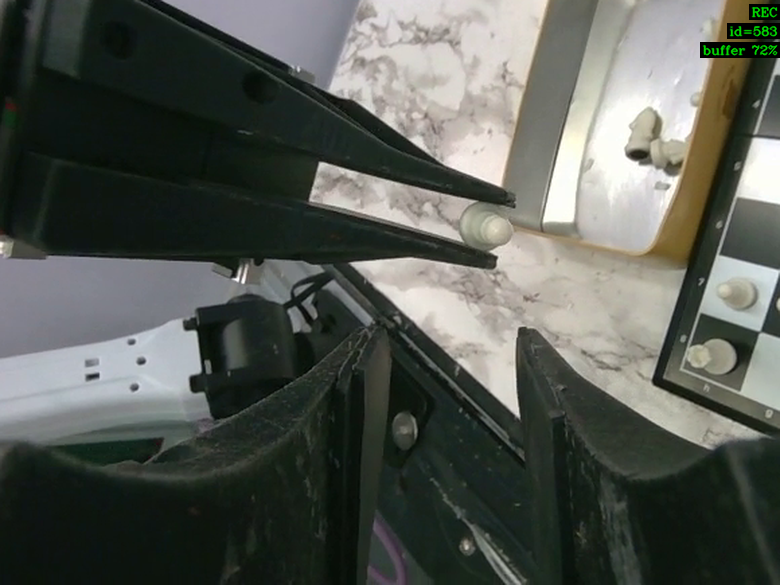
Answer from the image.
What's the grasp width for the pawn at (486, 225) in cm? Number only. 1.6
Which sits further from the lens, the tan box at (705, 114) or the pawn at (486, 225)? tan box
